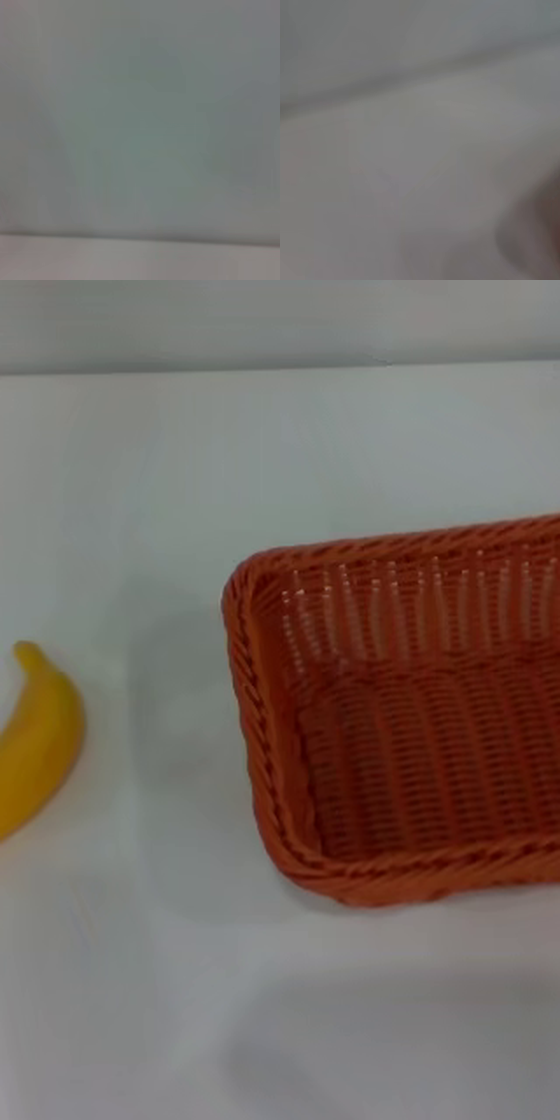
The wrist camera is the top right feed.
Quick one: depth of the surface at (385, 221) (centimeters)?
The depth is 48.3 centimeters.
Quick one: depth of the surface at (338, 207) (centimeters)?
The depth is 48.4 centimeters.
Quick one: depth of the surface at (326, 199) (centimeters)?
The depth is 48.8 centimeters.
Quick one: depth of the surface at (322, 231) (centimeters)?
The depth is 46.1 centimeters.
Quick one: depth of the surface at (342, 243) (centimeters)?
The depth is 45.6 centimeters.
